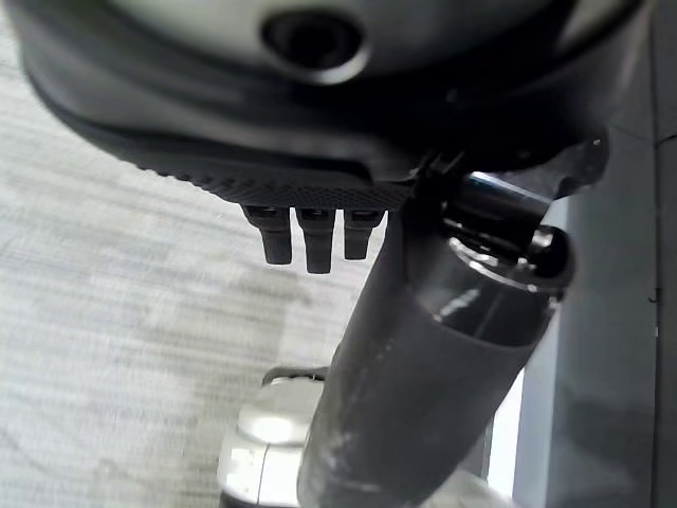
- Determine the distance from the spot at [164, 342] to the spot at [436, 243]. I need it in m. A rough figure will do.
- Roughly 0.61 metres in a straight line.
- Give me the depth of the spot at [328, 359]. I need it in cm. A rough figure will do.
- About 62 centimetres from the camera.
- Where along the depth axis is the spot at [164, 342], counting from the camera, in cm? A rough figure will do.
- Somewhere near 56 centimetres.
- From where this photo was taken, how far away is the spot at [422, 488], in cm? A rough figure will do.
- I'd estimate 10 centimetres.
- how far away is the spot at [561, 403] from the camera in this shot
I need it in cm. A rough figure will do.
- The depth is 55 centimetres.
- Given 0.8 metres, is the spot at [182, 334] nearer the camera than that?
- yes
